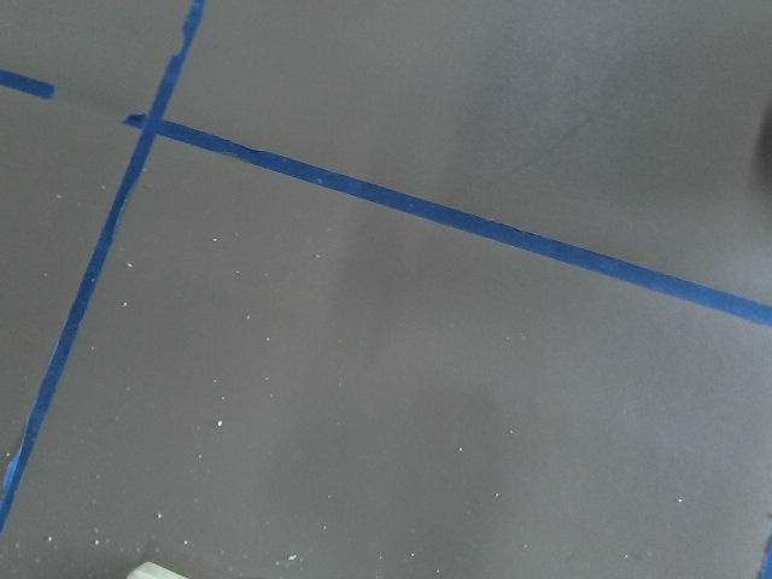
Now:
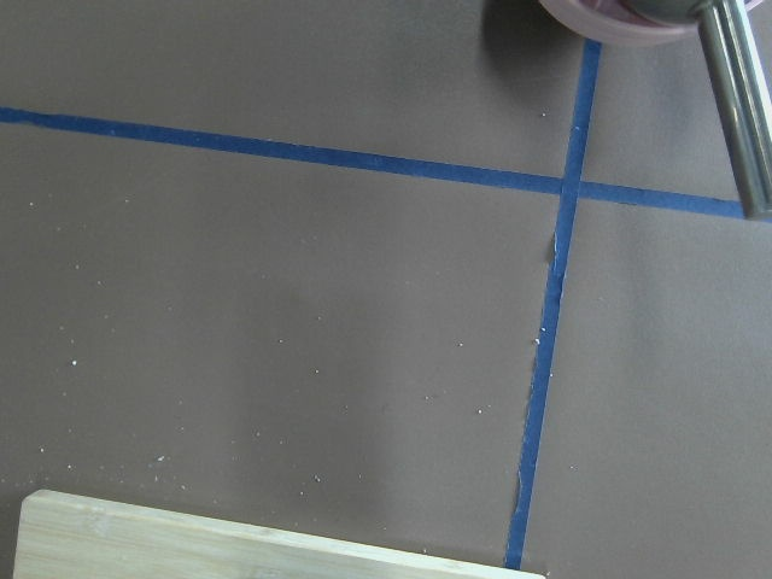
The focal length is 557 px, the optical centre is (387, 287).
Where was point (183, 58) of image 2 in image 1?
[413, 117]
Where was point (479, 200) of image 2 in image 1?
[728, 333]
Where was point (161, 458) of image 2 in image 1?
[292, 557]
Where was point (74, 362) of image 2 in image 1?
[219, 422]
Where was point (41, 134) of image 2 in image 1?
[242, 168]
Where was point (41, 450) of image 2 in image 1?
[158, 516]
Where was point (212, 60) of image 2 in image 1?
[444, 125]
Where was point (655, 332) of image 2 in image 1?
out of view
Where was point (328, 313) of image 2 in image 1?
[524, 428]
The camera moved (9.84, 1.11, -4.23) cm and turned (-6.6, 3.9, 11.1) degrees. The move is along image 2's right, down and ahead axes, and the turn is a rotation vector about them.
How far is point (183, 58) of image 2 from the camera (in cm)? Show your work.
Match in image 1: (413, 117)
Lens distortion: small
With the camera's turn undone = (413, 117) rotated by (6.6, -3.9, -11.1) degrees = (334, 46)
Shift in x = 334 − 183 = 151 px
Pixels from centre = 334 − 387 = -53 px
Depth = (focal length × move right − pixels from centre × move ahead) / shift = (557 × 9.84 − (-53) × (-4.23)) / 151 = (5480.88 − 224.19) / 151 = 5256.69 / 151 = 34.8 cm
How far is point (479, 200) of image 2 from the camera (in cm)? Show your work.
Match in image 1: (728, 333)
Lens distortion: small
With the camera's turn undone = (728, 333) rotated by (6.6, -3.9, -11.1) degrees = (675, 208)
Shift in x = 675 − 479 = 196 px
Pixels from centre = 675 − 387 = 288 px
Depth = (focal length × move right − pixels from centre × move ahead) / shift = (557 × 9.84 − 288 × (-4.23)) / 196 = (5480.88 − (-1218.24)) / 196 = 6699.12 / 196 = 34.2 cm
